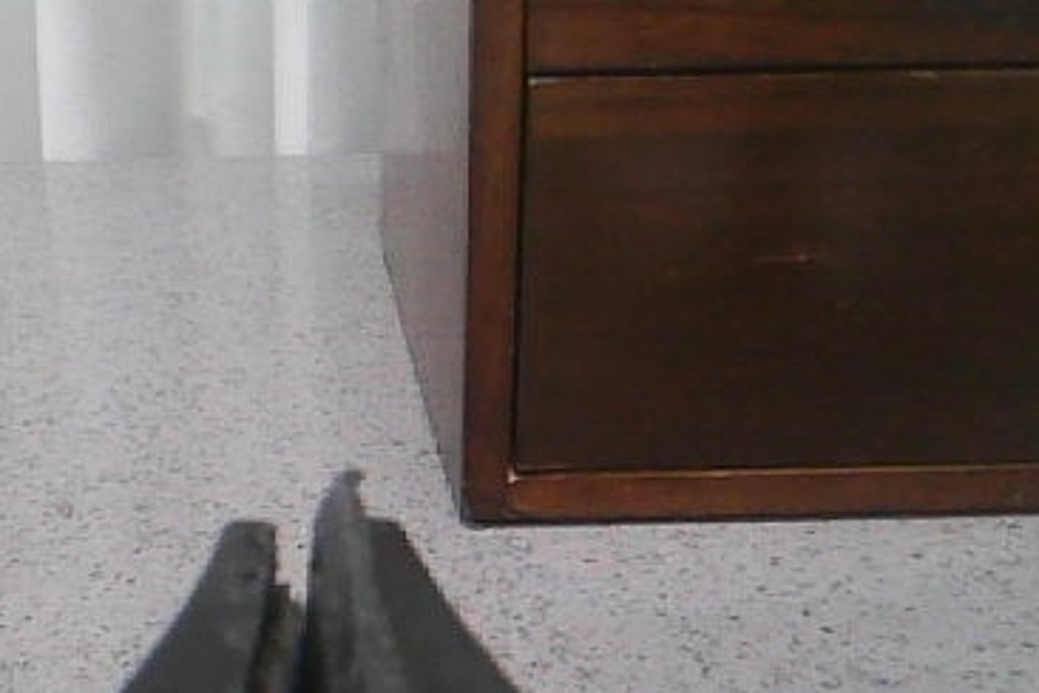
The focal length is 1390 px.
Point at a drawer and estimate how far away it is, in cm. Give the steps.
Pixel: (790, 268)
Edge pixels: (863, 72), (869, 467)
Size in the image = sqrt((869 - 863)**2 + (467 - 72)**2) = 395 px
True size ~ 10.0 cm
Depth = focal length * true size / size in the image = 1390 * 10.0 / 395 = 35.2 cm
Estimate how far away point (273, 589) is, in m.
0.106
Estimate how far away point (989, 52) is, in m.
0.320
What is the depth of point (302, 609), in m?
0.116
